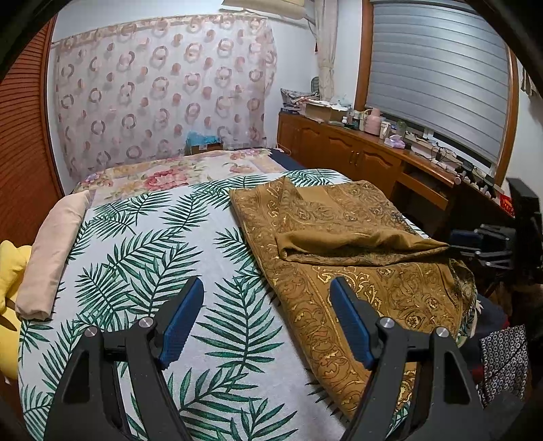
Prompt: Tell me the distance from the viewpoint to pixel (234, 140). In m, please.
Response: 2.05 metres

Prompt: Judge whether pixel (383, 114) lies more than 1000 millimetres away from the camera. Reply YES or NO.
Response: YES

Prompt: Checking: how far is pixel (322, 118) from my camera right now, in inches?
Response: 64 inches

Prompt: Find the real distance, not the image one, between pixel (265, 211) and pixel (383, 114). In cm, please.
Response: 191 centimetres

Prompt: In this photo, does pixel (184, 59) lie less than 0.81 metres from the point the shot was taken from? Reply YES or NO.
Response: NO

